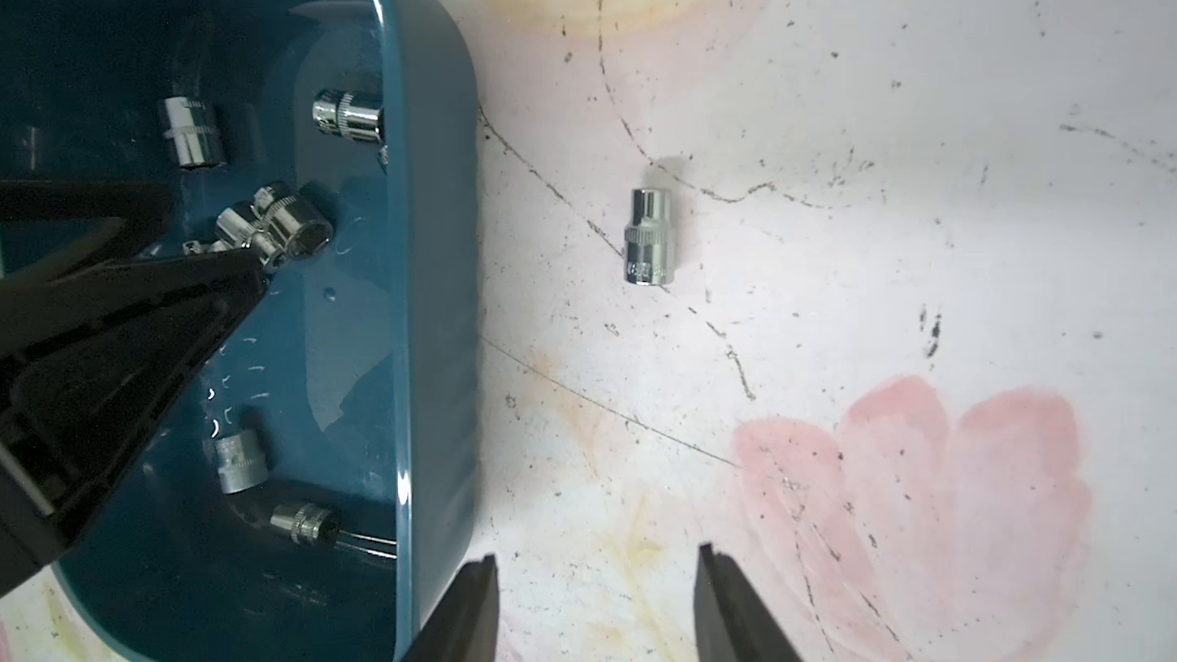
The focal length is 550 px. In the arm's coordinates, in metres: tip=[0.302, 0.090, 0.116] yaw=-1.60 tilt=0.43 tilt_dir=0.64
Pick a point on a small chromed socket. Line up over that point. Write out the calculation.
Small chromed socket: at (649, 232)
Going straight down, the gripper lands at: (673, 393)
Offset right in the picture ≈ -0.008 m
Offset up in the picture ≈ 0.054 m
Picture right, in the arm's axes = (cos(yaw), sin(yaw)) = (cos(-1.60), sin(-1.60)) = (-0.029, -1.000)
Picture up, in the arm's axes = (-sin(yaw), cos(yaw)) = (1.000, -0.029)
Move = offset right × picture right + offset up × picture up = -0.008 × (-0.029, -1.000) + 0.054 × (1.000, -0.029) = (0.054, 0.006) m
Goal = tip + move = (0.302, 0.090) + (0.054, 0.006) = (0.356, 0.096) m
Length of the move = √(0.054² + 0.006²) = 0.054 m
Already lined up (within 0.02 m)? 0.054 ≥ 0.02, so no
